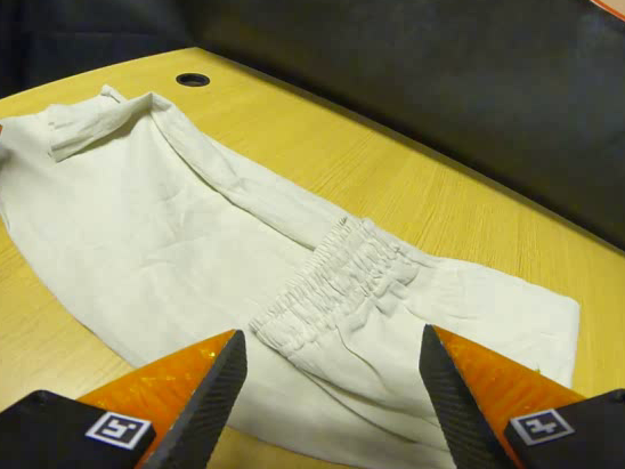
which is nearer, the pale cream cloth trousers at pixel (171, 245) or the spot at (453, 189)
pale cream cloth trousers at pixel (171, 245)
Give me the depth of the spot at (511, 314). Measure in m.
0.269
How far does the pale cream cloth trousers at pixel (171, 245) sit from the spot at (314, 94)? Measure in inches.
17.5
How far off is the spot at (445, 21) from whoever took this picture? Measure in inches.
15.1
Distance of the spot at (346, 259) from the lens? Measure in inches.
9.8
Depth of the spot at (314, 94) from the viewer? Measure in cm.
59.1
